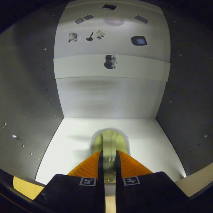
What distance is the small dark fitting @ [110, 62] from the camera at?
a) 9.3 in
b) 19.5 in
a) 9.3 in
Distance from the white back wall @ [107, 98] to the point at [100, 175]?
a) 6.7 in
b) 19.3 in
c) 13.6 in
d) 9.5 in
d) 9.5 in
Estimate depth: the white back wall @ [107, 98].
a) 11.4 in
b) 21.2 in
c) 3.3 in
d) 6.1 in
a) 11.4 in
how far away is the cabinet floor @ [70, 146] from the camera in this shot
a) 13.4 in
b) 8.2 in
b) 8.2 in
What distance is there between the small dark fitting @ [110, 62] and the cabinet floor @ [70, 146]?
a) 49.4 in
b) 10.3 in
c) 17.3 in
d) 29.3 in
b) 10.3 in
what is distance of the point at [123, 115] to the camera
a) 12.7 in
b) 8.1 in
a) 12.7 in
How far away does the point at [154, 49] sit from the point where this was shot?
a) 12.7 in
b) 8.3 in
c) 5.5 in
b) 8.3 in
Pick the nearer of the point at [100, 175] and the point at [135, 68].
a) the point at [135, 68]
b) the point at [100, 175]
b) the point at [100, 175]
